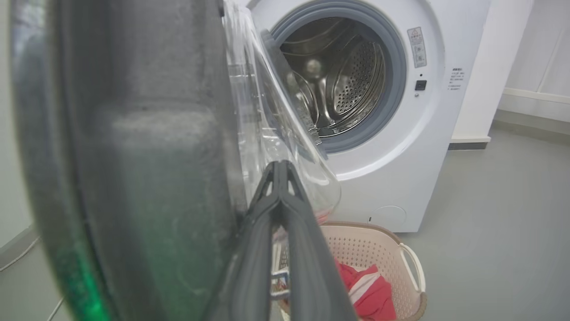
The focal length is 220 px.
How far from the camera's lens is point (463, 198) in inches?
32.93

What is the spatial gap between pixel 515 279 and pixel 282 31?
87.4 cm

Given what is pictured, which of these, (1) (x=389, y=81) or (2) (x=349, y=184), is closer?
(1) (x=389, y=81)

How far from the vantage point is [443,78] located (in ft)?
1.500

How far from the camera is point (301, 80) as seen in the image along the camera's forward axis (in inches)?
32.69

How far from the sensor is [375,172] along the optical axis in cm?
57.6

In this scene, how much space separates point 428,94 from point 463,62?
89 mm

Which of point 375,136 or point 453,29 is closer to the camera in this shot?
point 453,29

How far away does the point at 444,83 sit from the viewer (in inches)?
18.13

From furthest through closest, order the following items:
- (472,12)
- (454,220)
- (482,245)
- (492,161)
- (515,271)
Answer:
(492,161) → (454,220) → (482,245) → (515,271) → (472,12)

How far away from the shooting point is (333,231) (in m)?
0.584

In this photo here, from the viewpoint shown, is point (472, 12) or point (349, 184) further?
point (349, 184)

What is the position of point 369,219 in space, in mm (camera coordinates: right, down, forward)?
(263, 194, 657)

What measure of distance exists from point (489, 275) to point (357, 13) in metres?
0.755

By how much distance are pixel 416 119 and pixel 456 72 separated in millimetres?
124

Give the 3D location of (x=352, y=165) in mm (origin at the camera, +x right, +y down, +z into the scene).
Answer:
(189, 28, 588)

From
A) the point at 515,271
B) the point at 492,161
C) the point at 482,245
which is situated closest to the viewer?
the point at 515,271

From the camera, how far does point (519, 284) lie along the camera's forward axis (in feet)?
1.748

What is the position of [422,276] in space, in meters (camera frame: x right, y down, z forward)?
(0.276, 0.240, 0.419)

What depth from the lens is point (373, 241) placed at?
566 mm

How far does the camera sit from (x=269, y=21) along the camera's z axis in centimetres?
44.8

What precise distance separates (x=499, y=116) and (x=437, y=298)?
149.3 centimetres

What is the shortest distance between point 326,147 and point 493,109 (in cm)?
108.4
